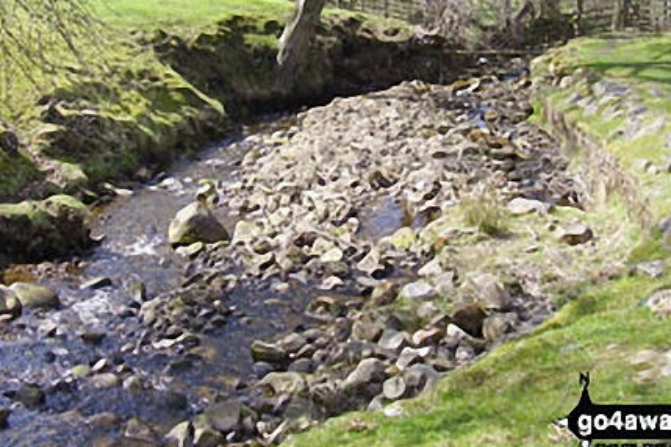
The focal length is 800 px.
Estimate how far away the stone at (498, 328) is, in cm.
578.9
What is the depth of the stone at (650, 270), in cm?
553.5
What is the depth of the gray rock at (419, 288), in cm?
677.3
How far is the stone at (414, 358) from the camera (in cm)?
546.7
